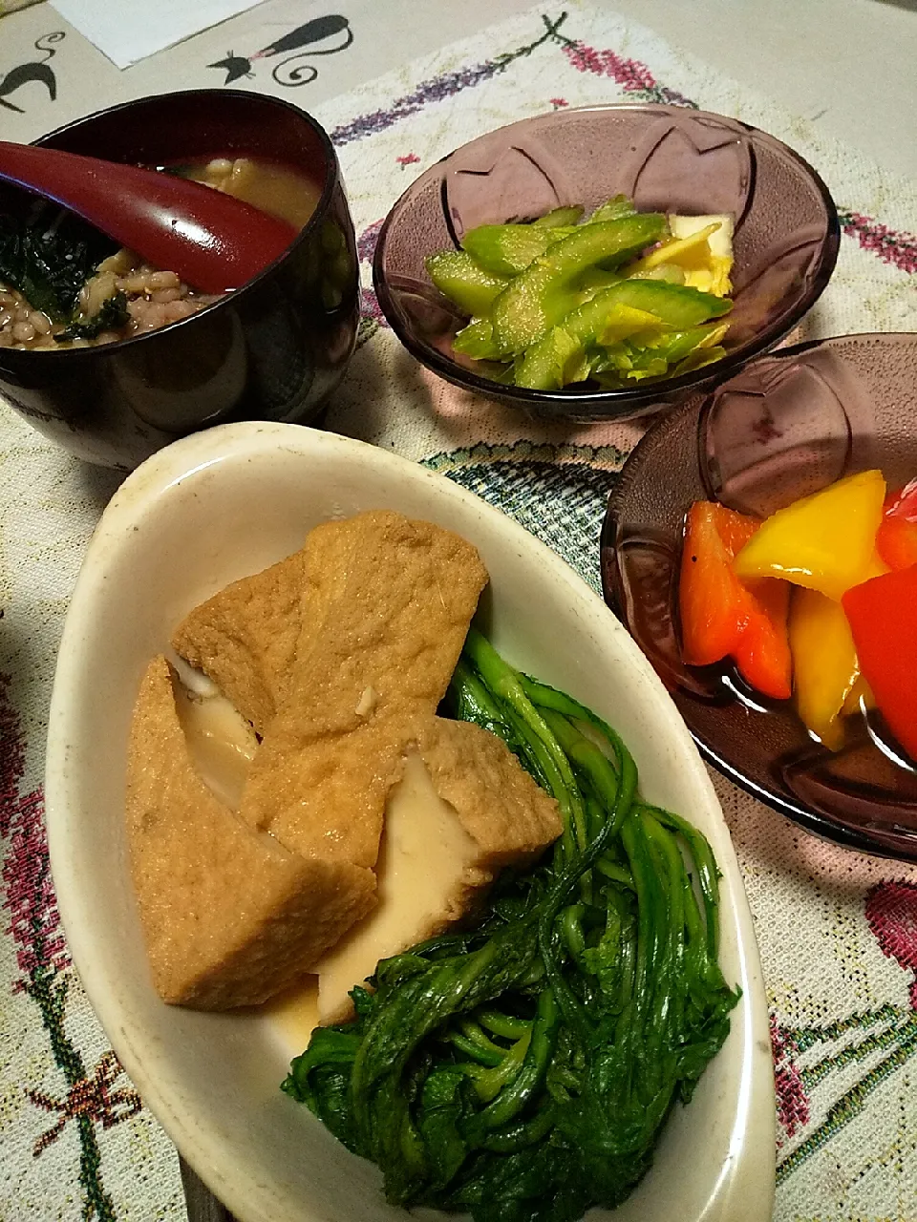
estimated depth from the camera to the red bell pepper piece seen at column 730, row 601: 29.6 cm
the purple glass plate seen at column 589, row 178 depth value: 40.3 cm
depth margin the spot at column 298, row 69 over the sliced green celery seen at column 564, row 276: 15.8 cm
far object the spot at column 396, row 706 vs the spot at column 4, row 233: the spot at column 4, row 233
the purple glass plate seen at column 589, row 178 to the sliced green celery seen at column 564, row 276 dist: 6.4 cm
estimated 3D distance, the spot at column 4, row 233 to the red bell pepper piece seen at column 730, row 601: 22.3 cm
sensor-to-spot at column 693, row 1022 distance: 24.3 cm
